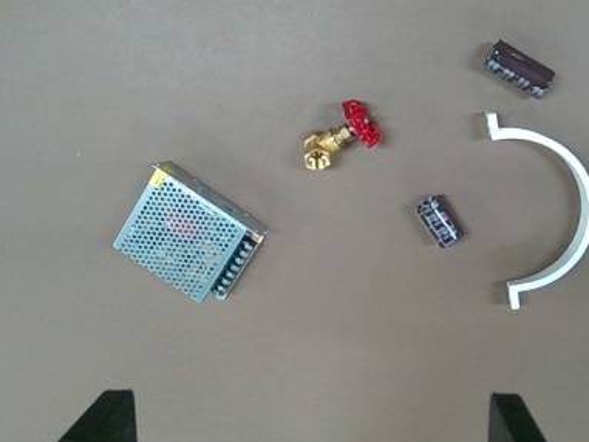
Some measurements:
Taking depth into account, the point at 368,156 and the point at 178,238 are 21.4 cm apart.
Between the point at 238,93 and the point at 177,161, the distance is 9.8 cm.
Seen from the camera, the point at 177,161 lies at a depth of 63.9 cm.
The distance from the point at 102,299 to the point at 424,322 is 35.6 cm.
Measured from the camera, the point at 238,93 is 61.1 cm away.
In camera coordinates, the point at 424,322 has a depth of 62.8 cm.
